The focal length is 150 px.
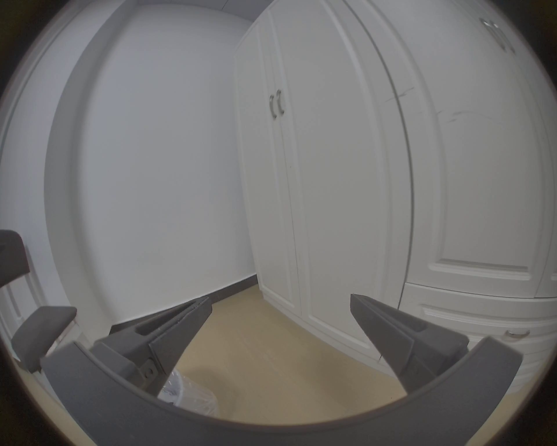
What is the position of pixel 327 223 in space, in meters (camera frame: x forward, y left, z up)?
(0.461, -0.155, 0.000)

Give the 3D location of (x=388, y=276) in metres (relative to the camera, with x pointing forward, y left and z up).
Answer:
(0.330, -0.292, -0.138)

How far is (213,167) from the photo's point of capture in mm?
927

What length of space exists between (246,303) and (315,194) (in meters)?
0.896

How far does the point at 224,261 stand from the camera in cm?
102.3

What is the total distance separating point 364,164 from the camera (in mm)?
333

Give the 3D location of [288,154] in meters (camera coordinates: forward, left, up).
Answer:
(0.528, -0.037, 0.257)

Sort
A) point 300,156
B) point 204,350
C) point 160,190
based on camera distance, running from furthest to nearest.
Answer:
point 160,190
point 204,350
point 300,156

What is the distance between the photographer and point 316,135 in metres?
0.418

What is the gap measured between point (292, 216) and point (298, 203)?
61 millimetres

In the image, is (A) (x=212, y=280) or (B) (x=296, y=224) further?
(A) (x=212, y=280)

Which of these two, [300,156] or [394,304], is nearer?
[394,304]

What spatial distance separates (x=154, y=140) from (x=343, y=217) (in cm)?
108.9

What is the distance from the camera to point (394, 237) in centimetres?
30.9

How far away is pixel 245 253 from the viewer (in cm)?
112.7

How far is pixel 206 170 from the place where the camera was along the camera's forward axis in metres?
0.900

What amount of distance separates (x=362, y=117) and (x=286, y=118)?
295 mm

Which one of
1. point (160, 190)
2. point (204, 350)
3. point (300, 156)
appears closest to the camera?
point (300, 156)

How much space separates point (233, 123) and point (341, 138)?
3.111 feet

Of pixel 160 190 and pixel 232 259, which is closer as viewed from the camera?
pixel 160 190

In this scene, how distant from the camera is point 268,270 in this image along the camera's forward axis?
32.43 inches

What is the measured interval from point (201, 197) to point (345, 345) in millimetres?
1103

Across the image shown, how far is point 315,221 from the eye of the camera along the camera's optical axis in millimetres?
500
